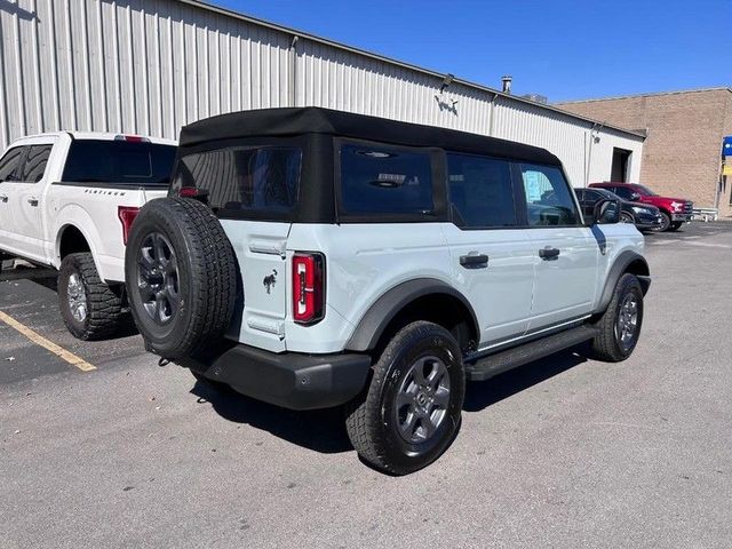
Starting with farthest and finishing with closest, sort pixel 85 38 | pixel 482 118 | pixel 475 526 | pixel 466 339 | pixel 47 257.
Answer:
pixel 482 118 > pixel 85 38 > pixel 47 257 > pixel 466 339 > pixel 475 526

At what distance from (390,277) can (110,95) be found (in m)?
8.20

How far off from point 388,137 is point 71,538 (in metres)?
2.53

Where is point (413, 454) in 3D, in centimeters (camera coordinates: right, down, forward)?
(27, 102, 327)

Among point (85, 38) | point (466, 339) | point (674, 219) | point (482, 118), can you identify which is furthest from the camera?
point (674, 219)

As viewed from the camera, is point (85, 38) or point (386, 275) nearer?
point (386, 275)

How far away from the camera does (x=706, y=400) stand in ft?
14.8

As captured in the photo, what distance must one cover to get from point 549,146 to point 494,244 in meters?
20.7

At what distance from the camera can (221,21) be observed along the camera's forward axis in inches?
420

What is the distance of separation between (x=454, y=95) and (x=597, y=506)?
15334 millimetres

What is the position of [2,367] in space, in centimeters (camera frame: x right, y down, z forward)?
(-312, 80, 497)

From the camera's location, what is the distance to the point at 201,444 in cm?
362

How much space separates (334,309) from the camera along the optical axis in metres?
2.85

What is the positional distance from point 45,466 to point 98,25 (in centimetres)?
801

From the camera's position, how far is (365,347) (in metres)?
2.92

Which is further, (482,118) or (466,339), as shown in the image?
(482,118)

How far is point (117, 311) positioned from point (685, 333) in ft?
20.4

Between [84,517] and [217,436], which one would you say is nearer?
[84,517]

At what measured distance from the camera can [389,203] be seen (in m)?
3.22

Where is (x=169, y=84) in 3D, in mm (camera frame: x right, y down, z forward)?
(-3432, -3332, 10133)

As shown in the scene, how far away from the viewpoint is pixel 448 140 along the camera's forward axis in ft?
11.9

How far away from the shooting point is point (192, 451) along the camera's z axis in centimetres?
352

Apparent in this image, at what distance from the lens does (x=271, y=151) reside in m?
3.16
